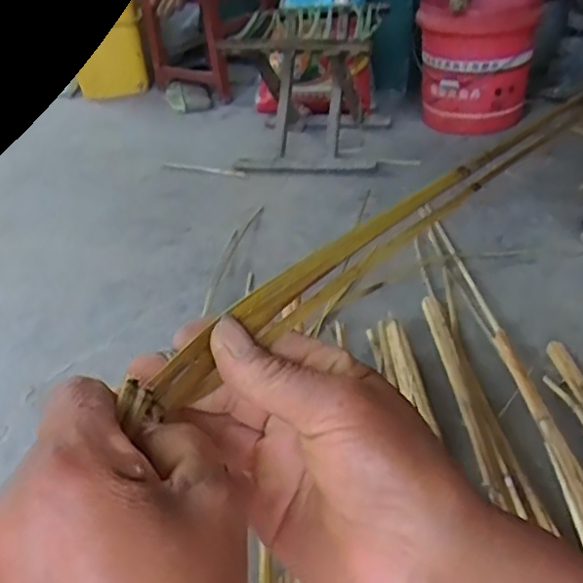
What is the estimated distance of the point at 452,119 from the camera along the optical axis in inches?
61.41

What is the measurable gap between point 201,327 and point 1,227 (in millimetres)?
1323

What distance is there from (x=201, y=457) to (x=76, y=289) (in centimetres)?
97.5

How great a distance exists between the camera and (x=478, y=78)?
1.419 m

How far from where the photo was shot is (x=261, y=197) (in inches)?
53.19

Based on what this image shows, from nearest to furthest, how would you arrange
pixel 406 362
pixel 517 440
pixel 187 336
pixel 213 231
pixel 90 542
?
pixel 90 542
pixel 187 336
pixel 517 440
pixel 406 362
pixel 213 231

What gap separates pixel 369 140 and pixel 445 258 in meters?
0.590

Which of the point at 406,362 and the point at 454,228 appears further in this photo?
the point at 454,228

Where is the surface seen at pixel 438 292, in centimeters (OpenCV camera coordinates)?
(22.6, 0.2, 99.3)

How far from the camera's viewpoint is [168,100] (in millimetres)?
1995

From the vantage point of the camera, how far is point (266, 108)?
69.67 inches

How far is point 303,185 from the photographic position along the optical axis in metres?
1.390

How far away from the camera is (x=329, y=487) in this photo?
0.217 m

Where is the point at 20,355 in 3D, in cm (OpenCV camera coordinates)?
(-40.6, 9.6, 95.3)

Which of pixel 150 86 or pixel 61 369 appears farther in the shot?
pixel 150 86

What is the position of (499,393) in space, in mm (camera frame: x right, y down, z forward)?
(252, 123, 781)

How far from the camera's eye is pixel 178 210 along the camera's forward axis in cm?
133.9

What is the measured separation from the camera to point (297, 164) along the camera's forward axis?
1.450 meters

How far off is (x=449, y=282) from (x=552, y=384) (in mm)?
273

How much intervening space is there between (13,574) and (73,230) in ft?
4.303

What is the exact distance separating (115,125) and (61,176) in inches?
11.15

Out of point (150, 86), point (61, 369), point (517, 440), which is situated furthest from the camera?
point (150, 86)
